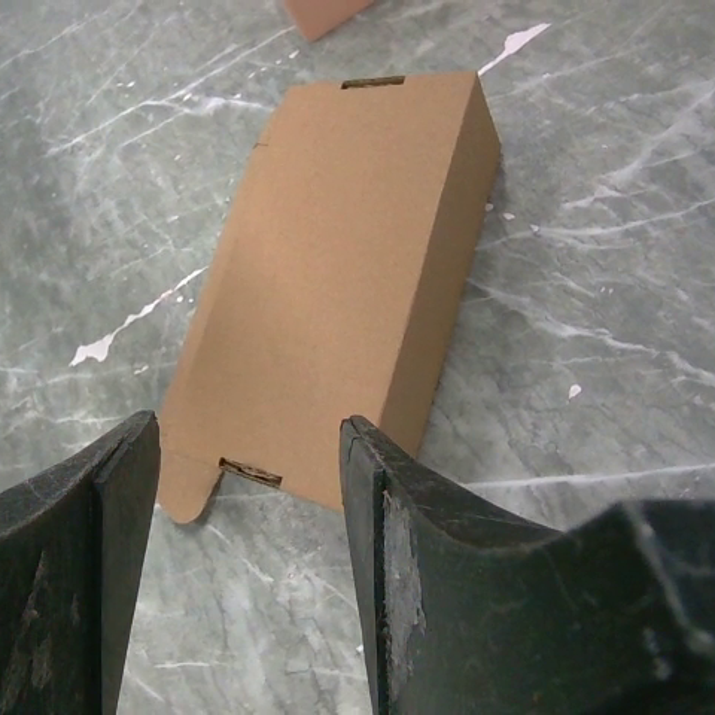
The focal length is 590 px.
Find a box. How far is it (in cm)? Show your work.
Position in the image: (322, 323)
Edges: (274, 486), (390, 78)
Size in the image = sqrt((390 - 274)**2 + (486 - 78)**2) = 424 px
True size ~ 17.8 cm
Depth = focal length * true size / size in the image = 590 * 17.8 / 424 = 24.8 cm
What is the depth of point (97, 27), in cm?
48.9
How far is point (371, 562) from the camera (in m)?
0.109
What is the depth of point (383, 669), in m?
0.104
